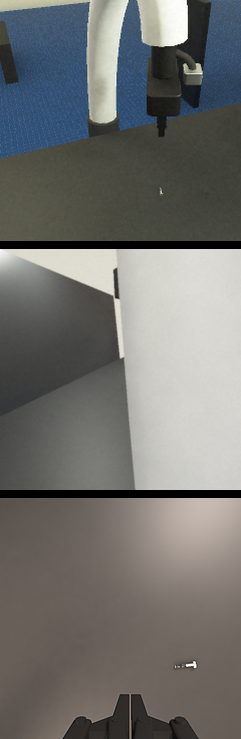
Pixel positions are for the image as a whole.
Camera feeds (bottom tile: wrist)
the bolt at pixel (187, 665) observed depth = 8.9 in
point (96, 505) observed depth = 9.6 in
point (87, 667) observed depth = 9.5 in
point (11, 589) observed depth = 9.9 in
